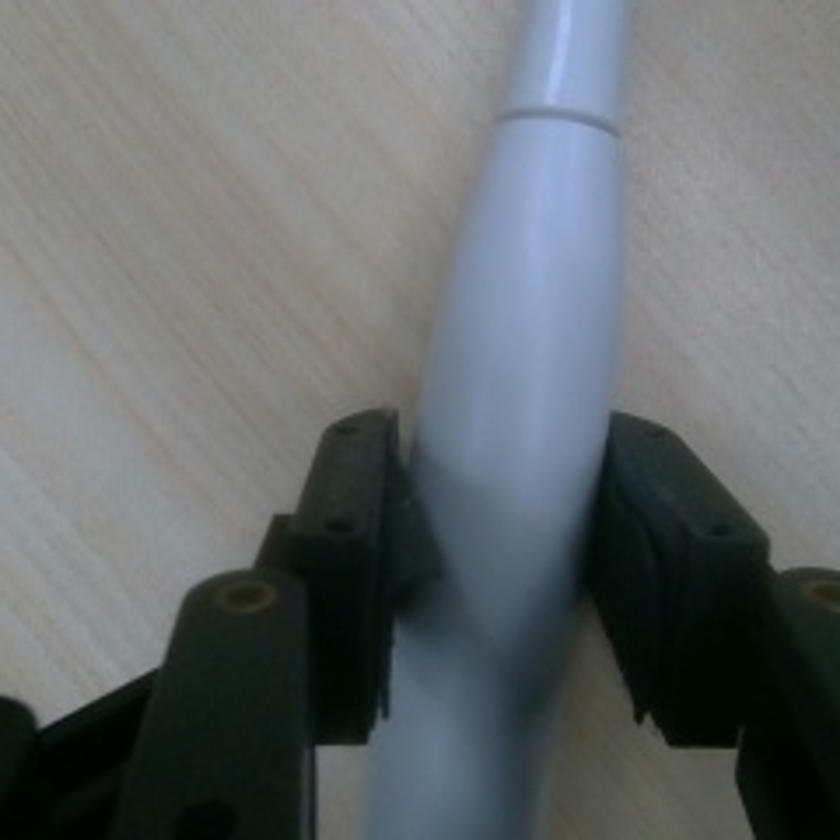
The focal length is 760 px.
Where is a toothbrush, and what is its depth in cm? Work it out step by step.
Location: (523, 355)
Edges: (422, 407), (602, 437)
Size in the image = √((602 − 422)² + (437 − 407)²) = 182 px
Physical size ≈ 2.1 cm
Distance from the camera = focal length × physical size / size in the image = 760 × 2.1 / 182 = 8.8 cm
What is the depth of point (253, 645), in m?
0.062
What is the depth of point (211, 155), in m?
0.118
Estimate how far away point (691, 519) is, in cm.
7.3
